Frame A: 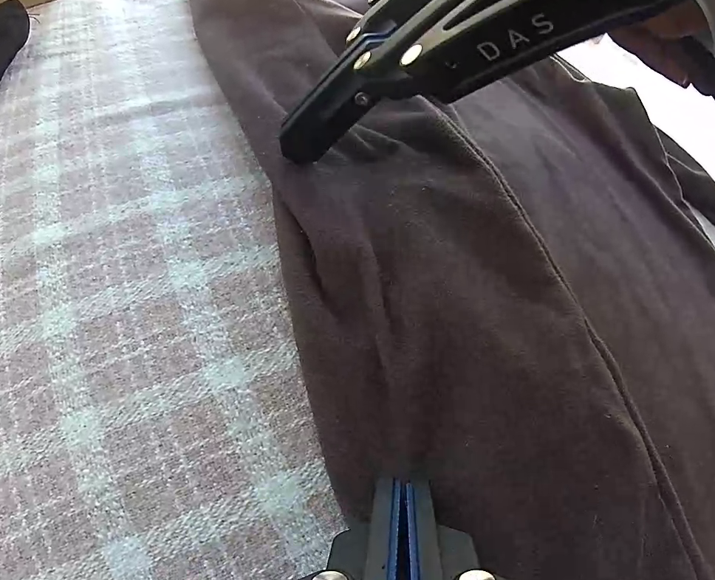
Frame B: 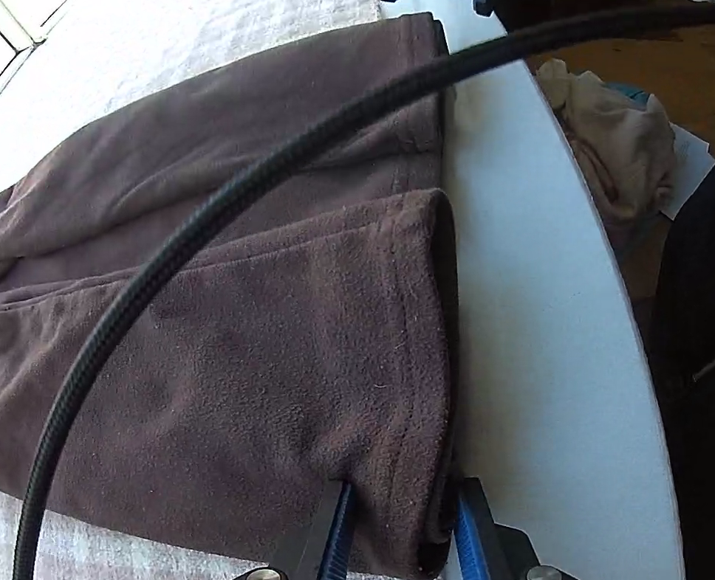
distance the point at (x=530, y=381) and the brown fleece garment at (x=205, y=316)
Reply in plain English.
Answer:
The vector from the point at (x=530, y=381) to the brown fleece garment at (x=205, y=316) has a length of 0.108m.
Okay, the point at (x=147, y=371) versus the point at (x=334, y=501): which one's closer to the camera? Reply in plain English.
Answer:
The nearer to the camera, of the point at (x=147, y=371) and the point at (x=334, y=501), is the point at (x=334, y=501).
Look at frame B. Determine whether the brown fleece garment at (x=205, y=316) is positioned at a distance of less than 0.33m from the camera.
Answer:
yep
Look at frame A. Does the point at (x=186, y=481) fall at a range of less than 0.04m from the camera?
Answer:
nope
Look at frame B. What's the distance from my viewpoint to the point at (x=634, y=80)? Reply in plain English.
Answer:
The picture puts the point at (x=634, y=80) at a depth of 0.706m.
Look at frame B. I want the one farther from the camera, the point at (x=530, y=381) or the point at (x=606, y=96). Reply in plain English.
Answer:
Depth comparison of the point at (x=530, y=381) and the point at (x=606, y=96): the farther is the point at (x=606, y=96).
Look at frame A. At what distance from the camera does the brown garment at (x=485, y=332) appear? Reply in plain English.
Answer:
Along the camera's viewing axis, the brown garment at (x=485, y=332) is 0.137m out.
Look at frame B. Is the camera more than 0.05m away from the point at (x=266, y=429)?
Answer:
yep
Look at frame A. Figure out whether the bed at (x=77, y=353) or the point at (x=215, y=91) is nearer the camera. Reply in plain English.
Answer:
The point at (x=215, y=91) and the bed at (x=77, y=353) differ in depth, and the closer of them is the bed at (x=77, y=353).
